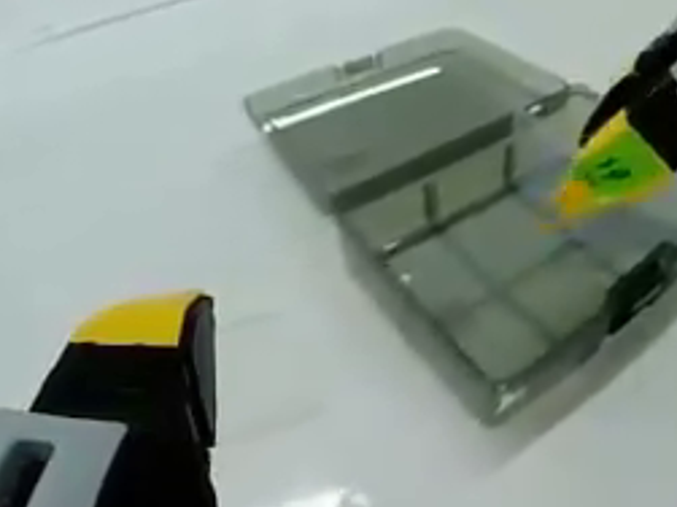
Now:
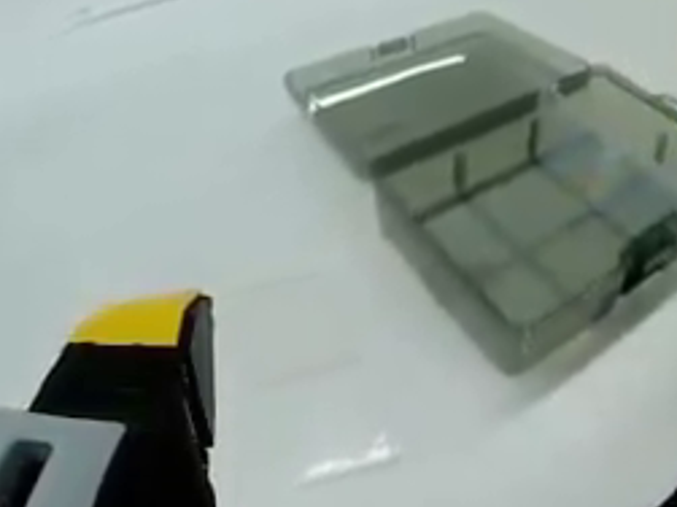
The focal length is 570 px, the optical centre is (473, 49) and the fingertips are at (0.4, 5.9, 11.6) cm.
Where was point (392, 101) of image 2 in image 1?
[358, 123]
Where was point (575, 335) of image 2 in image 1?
[558, 381]
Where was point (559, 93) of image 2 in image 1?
[535, 115]
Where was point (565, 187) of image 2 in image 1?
[543, 216]
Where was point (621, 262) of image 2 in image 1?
[607, 300]
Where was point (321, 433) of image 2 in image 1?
[288, 489]
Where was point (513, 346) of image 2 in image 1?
[489, 398]
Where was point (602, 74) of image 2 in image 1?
[581, 93]
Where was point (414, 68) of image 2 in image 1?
[382, 85]
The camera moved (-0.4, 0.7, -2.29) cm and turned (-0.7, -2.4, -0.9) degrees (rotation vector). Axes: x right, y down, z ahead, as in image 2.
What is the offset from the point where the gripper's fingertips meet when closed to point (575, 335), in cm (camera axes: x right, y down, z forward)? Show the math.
Match in image 1: (558, 381)
Lens distortion: too large to triangulate
Depth: about 22.5 cm
Right of the camera: about 4.5 cm
Down from the camera: about 12.6 cm
From the fingertips = (right, down, depth) - fingertips = (4.5, 12.6, 22.5) - (0.4, 5.9, 11.6) = (4.1, 6.7, 10.9) cm
Between the fingers? no
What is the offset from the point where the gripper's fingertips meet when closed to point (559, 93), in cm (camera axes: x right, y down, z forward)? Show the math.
Match in image 1: (535, 115)
Lens distortion: small
With the camera's turn undone = (535, 115) rotated by (0.7, 2.4, 0.9) degrees = (558, 109)
Parallax in y = 109 - 93 = 16 px
Pixels from centre = 109 - 49 = 60 px
Depth = (focal length * move down - pixels from centre * move ahead) / parallax = (570 * 0.7 - 60 * (-2.29)) / 16 = (399 - (-137.4)) / 16 = 536.4 / 16 = 33.5 cm
Right of the camera = (x - centre x) * depth / focal length = (559 - 473) * 33.5 / 570 = 5.1 cm
Down from the camera = (y - centre y) * depth / focal length = (93 - 49) * 33.5 / 570 = 2.6 cm
From the fingertips = (right, down, depth) - fingertips = (5.1, 2.6, 33.5) - (0.4, 5.9, 11.6) = (4.7, -3.3, 21.9) cm
Between the fingers? no
